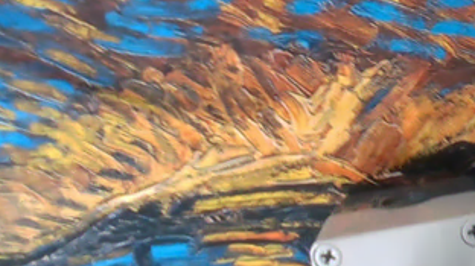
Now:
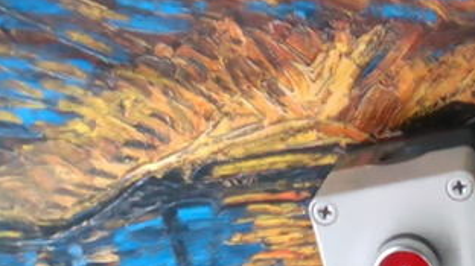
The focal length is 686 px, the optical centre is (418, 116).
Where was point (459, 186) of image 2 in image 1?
[474, 230]
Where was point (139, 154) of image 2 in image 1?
[114, 184]
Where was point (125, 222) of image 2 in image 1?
[92, 258]
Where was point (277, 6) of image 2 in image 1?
[280, 35]
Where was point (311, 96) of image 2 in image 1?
[309, 130]
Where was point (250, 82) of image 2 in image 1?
[244, 112]
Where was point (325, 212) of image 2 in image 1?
[327, 256]
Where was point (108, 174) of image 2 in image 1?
[78, 204]
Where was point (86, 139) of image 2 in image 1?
[57, 165]
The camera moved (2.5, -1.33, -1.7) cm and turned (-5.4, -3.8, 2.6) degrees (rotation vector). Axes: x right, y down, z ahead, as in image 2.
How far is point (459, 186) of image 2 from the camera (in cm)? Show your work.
Same point in image 1: (474, 230)
Lens distortion: small
With the camera's turn undone = (474, 230) rotated by (5.4, 3.8, -2.6) degrees = (523, 161)
Parallax in x = 523 - 459 = 64 px
Pixels from centre = 523 - 418 = 105 px
Depth = (focal length · move right - pixels from centre · move ahead) / parallax = (686 · 2.5 - 105 · (-1.7)) / 64 = (1715 - (-178.5)) / 64 = 1893.5 / 64 = 29.6 cm
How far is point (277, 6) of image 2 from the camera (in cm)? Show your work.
Same point in image 1: (280, 35)
Lens distortion: small
With the camera's turn undone = (280, 35) rotated by (5.4, 3.8, -2.6) degrees = (320, -25)
Parallax in x = 320 - 277 = 43 px
Pixels from centre = 320 - 418 = -98 px
Depth = (focal length · move right - pixels from centre · move ahead) / parallax = (686 · 2.5 - (-98) · (-1.7)) / 43 = (1715 - 166.6) / 43 = 1548.4 / 43 = 36.0 cm
